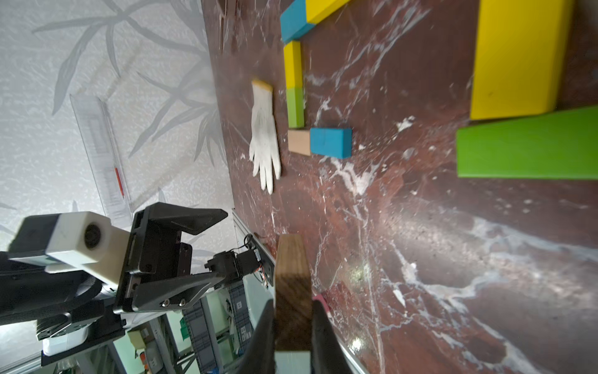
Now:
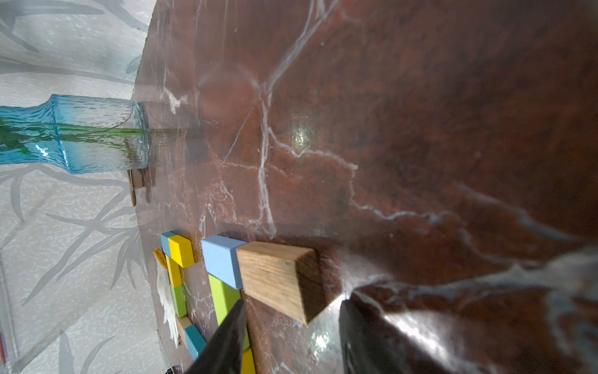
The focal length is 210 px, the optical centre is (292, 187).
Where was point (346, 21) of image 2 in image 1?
out of view
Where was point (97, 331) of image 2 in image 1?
[185, 196]
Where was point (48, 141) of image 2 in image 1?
out of view
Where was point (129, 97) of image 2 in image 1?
out of view
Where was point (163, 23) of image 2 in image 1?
out of view
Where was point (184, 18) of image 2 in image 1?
out of view
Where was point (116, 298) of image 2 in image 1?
[199, 171]
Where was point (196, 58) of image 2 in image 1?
out of view
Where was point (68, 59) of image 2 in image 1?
out of view
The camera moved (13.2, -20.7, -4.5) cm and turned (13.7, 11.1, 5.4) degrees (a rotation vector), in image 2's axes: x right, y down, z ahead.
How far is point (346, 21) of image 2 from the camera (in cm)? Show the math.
In image 1: out of view, so can't triangulate
Depth ≈ 7.7 cm
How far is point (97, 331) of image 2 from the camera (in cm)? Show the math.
In image 1: (185, 196)
Lens distortion: small, but non-square pixels can throw off triangulation
Depth ≈ 72.2 cm
